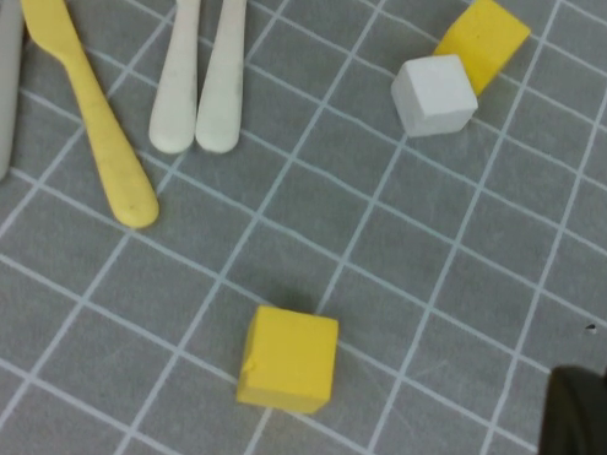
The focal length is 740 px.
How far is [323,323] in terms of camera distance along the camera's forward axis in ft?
1.06

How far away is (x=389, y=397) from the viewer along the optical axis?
1.160 ft

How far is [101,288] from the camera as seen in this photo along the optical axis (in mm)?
344

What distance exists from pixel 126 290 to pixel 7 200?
0.07 m

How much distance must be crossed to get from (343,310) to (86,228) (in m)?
0.13

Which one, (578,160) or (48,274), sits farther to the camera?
(578,160)

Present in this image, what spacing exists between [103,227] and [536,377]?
8.88 inches

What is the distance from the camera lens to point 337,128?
40.8 cm

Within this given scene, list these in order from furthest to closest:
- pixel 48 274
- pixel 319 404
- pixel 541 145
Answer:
1. pixel 541 145
2. pixel 48 274
3. pixel 319 404

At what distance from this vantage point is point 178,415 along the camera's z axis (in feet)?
1.08

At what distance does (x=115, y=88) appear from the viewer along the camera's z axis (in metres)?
0.39

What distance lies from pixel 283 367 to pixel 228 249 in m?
0.08

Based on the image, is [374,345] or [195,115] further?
[195,115]

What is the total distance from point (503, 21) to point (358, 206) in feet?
0.44

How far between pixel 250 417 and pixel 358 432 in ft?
0.17

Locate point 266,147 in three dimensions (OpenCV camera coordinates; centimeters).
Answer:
(-2.0, -4.2, 39.3)

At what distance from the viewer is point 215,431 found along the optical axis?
1.083ft

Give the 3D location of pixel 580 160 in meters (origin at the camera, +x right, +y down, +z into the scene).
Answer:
(0.162, -0.039, 0.436)

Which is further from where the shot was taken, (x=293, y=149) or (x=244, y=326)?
(x=293, y=149)

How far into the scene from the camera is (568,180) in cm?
42.8

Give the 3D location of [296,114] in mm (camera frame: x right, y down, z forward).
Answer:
(-4, -62, 406)

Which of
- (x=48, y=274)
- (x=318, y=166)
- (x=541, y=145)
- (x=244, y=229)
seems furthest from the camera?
(x=541, y=145)

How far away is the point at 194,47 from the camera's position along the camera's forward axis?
0.40 metres
